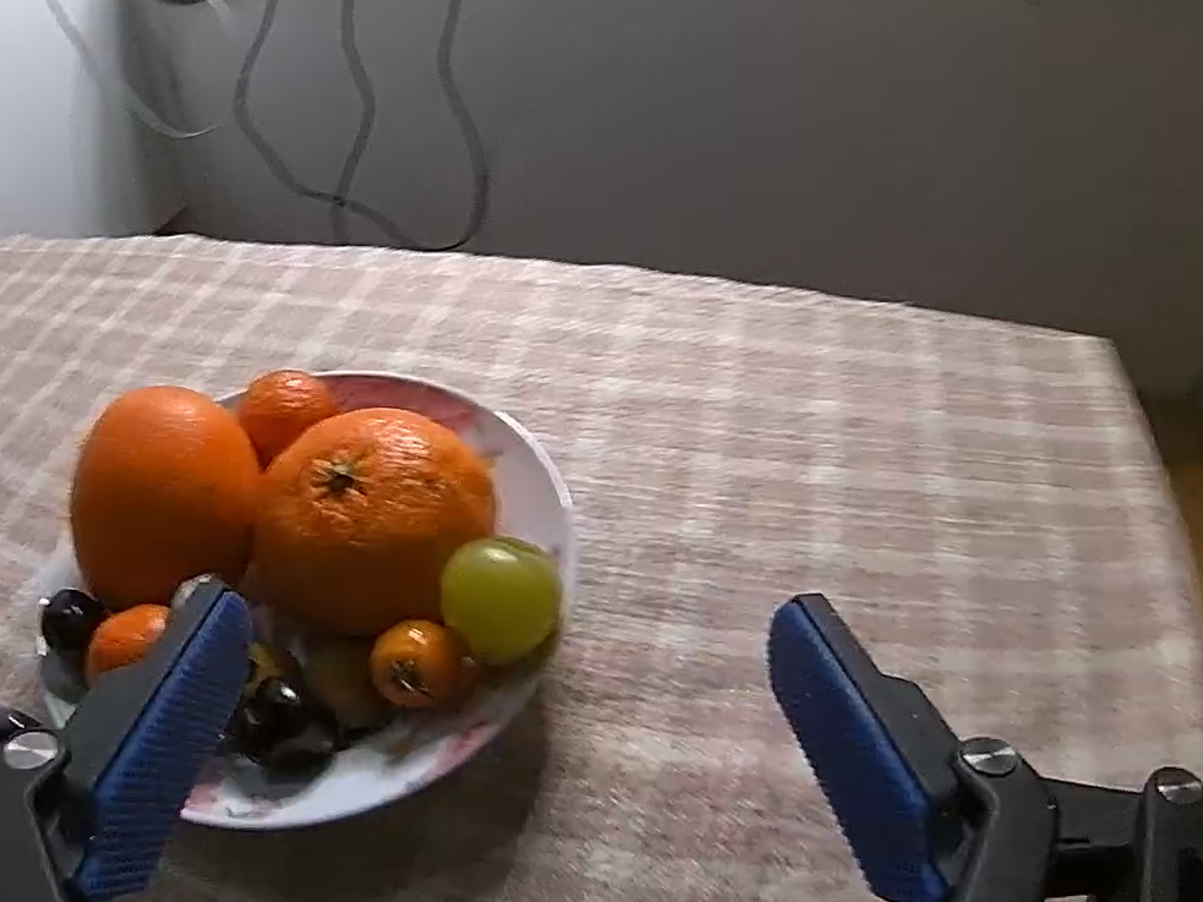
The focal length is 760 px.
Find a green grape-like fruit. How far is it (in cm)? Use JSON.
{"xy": [498, 595], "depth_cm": 18.3}
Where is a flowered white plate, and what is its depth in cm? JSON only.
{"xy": [534, 480], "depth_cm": 24.3}
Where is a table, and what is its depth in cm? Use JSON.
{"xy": [743, 420], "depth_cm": 29.8}
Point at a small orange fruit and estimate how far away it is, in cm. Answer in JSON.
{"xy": [415, 662], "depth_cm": 18.1}
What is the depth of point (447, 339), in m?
0.358
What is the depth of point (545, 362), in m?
0.338
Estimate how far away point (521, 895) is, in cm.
16.7
